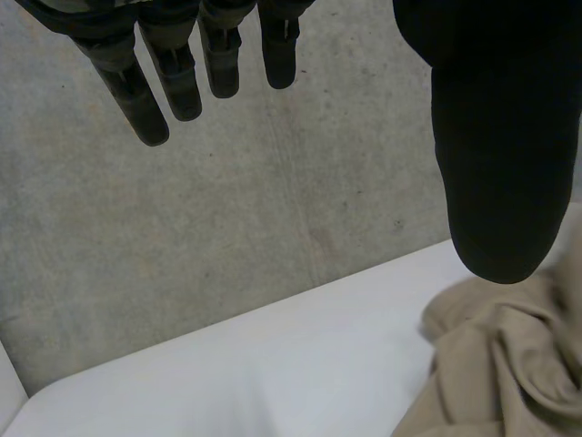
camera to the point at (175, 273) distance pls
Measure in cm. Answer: 67.5 centimeters
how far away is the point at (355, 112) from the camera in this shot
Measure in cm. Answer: 72.2 centimeters
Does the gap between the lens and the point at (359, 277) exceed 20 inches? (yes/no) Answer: Yes
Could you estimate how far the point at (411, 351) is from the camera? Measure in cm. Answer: 54.3 centimeters
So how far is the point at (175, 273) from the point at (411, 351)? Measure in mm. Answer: 437 millimeters
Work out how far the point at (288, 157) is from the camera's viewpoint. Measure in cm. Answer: 70.1 centimeters
